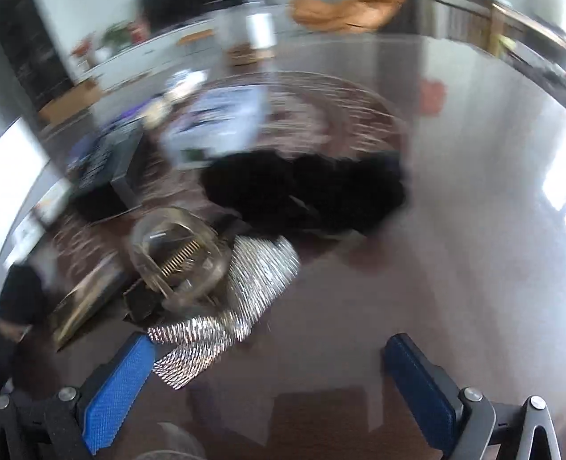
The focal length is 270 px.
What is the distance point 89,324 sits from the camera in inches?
5.18

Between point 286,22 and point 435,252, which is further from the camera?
point 286,22

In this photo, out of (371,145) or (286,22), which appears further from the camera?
(286,22)

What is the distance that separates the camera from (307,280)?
13.4 centimetres

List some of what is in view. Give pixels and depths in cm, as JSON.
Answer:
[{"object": "silver sparkly bow clip", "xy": [228, 302], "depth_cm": 12.8}]

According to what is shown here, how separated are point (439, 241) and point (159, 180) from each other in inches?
8.07

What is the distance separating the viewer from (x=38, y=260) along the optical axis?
17.6 cm

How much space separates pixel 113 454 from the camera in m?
0.082

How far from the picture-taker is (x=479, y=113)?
0.733 feet

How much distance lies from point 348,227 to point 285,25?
279.8 cm

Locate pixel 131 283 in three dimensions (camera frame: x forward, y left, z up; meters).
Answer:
(0.145, 0.092, -0.031)

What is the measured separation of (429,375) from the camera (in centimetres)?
7.1

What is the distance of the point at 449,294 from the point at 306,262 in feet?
0.255

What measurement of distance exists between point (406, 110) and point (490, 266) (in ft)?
0.559

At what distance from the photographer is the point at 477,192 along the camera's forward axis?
0.156 meters

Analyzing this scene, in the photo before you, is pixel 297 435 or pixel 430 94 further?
pixel 430 94

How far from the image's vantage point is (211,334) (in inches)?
4.78

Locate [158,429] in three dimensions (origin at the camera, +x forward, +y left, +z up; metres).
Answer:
(0.093, 0.057, -0.092)
